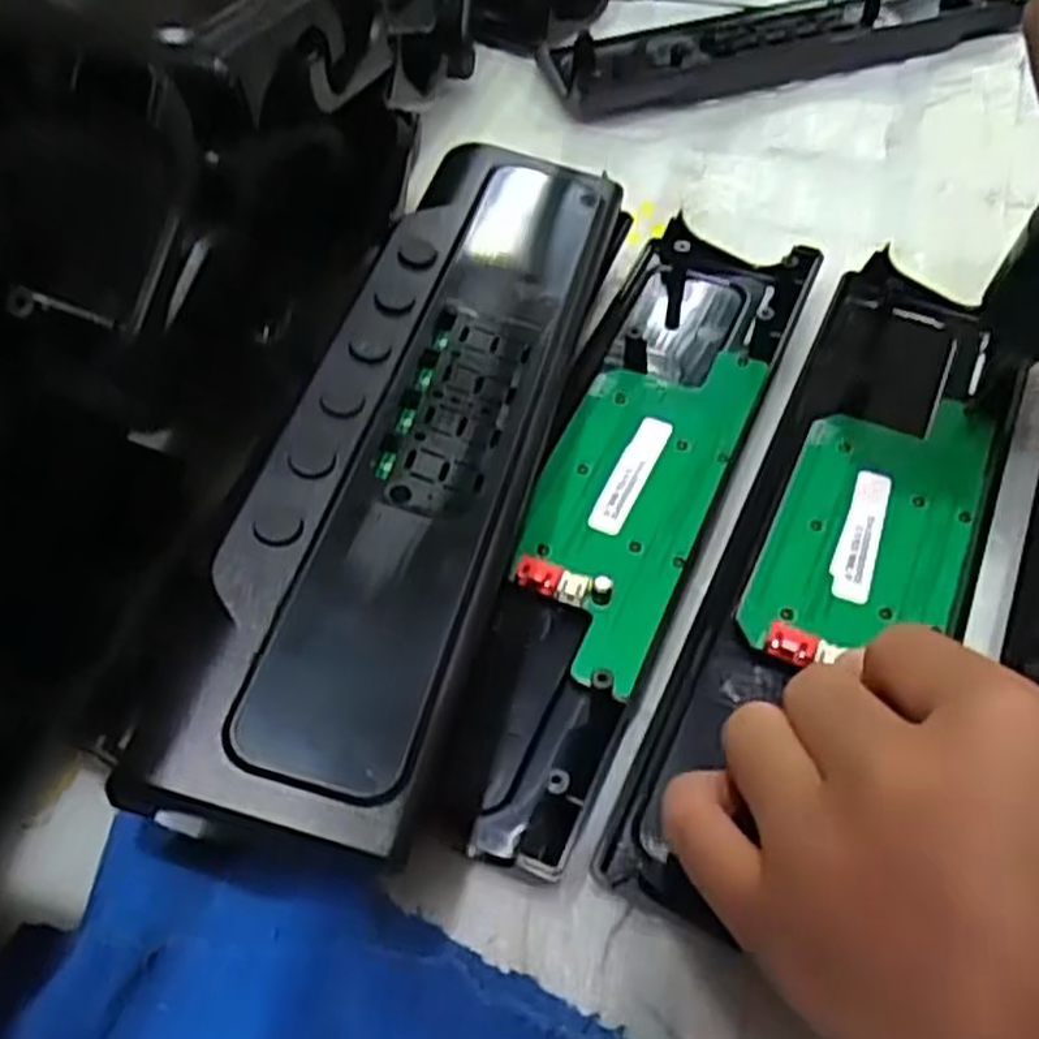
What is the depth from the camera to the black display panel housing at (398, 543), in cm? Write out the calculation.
Edges: (504, 149), (252, 822)
Real size across the view ~ 20.0 cm
Size in the image = sqrt((504 - 252)**2 + (822 - 149)**2) = 719 px
Focal length ~ 940 px
Depth = focal length * real size / size in the image = 940 * 20.0 / 719 = 26.1 cm
